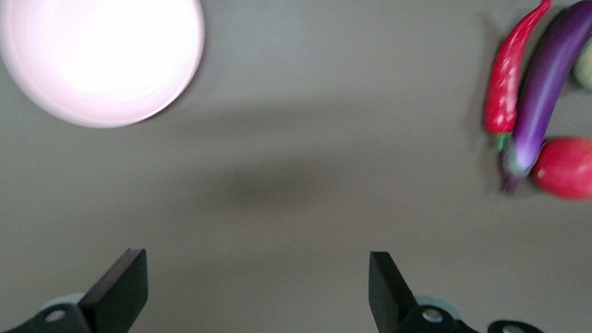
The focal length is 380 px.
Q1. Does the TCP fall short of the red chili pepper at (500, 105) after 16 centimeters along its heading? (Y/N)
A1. Y

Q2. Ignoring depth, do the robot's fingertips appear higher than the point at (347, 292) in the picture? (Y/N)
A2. Y

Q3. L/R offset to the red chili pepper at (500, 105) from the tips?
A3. Right: 27.1 centimeters

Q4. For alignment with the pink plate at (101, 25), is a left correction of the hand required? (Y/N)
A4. Y

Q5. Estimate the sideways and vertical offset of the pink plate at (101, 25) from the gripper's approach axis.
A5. Left: 18.7 centimeters, up: 13.7 centimeters

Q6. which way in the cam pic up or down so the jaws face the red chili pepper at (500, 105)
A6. Up

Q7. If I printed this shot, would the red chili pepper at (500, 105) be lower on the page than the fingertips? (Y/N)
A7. N

